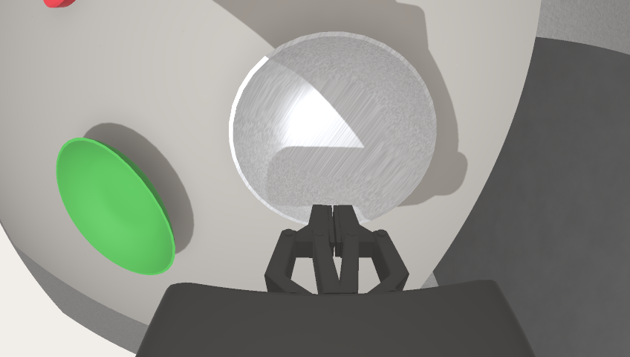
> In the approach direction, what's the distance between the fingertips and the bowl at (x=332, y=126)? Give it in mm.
Roughly 64 millimetres.
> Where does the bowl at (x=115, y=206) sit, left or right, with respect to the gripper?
I'm going with left.
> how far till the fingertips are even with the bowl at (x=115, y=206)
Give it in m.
0.066 metres from the fingertips.
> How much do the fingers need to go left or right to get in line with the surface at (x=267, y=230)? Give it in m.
Maybe 0.059 metres left.
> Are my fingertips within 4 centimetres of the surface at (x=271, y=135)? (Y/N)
N
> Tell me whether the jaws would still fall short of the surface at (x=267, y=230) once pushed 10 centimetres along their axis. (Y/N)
N
